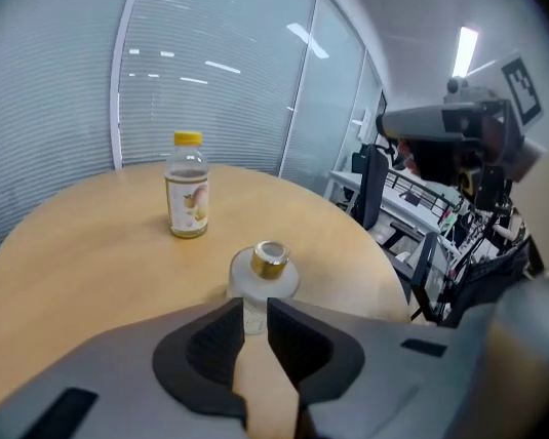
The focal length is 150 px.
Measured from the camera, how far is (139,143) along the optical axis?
501 millimetres

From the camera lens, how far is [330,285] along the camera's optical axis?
235mm

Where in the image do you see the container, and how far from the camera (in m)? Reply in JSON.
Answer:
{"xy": [264, 271], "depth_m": 0.118}

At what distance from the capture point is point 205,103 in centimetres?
63.2

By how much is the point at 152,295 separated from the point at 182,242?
10.7 centimetres

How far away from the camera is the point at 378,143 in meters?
3.112

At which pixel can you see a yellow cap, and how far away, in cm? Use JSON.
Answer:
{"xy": [188, 138], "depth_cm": 17.9}

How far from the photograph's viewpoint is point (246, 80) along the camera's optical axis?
703mm

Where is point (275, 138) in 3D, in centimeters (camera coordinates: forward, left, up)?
(108.4, -1.6, 59.8)

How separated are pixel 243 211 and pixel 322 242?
0.199 meters

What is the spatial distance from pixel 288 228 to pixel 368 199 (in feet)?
1.820

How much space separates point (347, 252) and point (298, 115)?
3.866ft

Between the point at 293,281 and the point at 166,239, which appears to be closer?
the point at 293,281

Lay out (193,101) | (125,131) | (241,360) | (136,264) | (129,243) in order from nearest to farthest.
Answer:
(241,360)
(136,264)
(129,243)
(125,131)
(193,101)

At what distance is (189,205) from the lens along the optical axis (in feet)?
0.702

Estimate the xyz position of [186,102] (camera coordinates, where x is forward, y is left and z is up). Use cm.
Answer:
(56.4, 40.1, 56.5)

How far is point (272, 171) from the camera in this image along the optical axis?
1.236 meters

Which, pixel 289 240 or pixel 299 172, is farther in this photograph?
pixel 299 172

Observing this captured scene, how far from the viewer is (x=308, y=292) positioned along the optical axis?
213 millimetres
